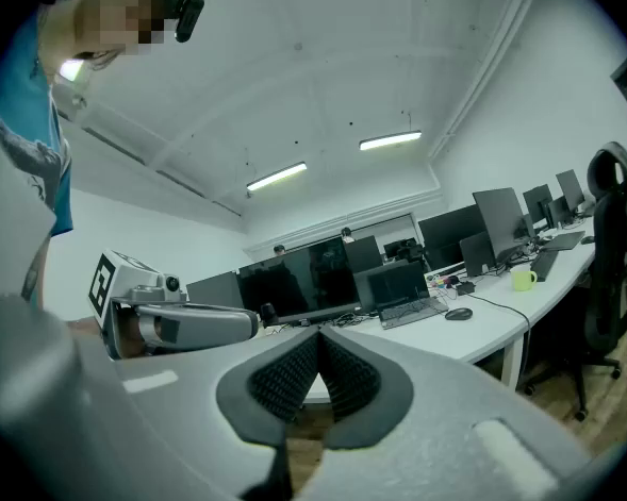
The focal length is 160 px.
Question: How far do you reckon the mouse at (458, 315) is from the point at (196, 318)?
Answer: Approx. 0.73 metres.

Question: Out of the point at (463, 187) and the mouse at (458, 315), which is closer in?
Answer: The mouse at (458, 315).

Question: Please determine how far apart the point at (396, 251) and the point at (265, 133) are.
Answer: Approx. 3.20 metres.

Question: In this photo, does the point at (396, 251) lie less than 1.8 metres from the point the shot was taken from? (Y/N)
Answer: N.

